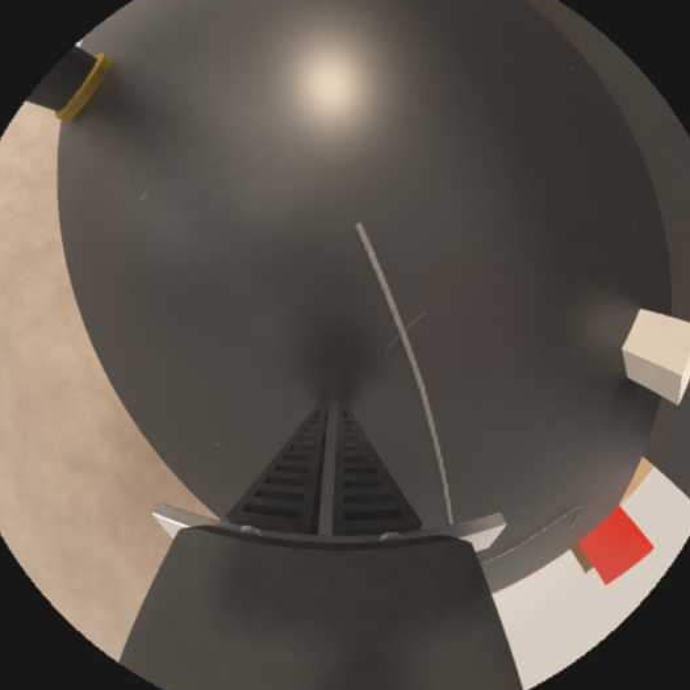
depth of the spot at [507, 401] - 13 cm
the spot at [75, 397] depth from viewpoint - 22 cm
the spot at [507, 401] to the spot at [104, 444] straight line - 52 cm
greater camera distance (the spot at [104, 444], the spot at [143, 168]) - the spot at [104, 444]
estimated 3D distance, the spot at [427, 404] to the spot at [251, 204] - 14 cm
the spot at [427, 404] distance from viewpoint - 13 cm
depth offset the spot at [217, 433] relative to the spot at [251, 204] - 4 cm
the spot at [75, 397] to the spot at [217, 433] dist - 36 cm
